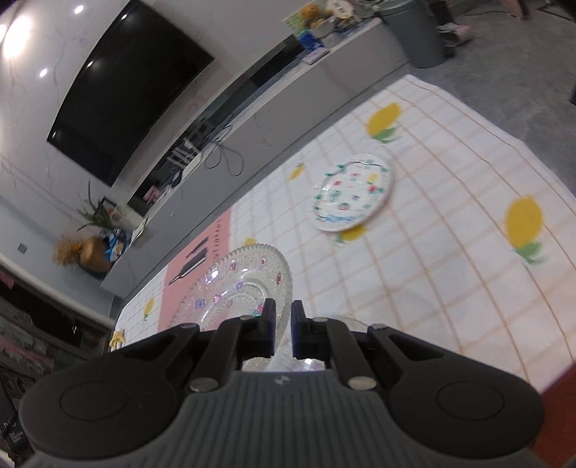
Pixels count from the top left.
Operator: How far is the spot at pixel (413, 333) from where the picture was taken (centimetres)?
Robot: 23.9 centimetres
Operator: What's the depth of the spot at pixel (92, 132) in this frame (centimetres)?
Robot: 135.7 centimetres
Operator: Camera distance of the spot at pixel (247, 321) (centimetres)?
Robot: 9.7 centimetres
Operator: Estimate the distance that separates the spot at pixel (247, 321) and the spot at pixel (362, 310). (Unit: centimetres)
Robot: 22.8 centimetres
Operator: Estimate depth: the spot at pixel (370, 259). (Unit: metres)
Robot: 0.323 metres
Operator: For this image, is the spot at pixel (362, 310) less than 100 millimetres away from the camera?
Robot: no
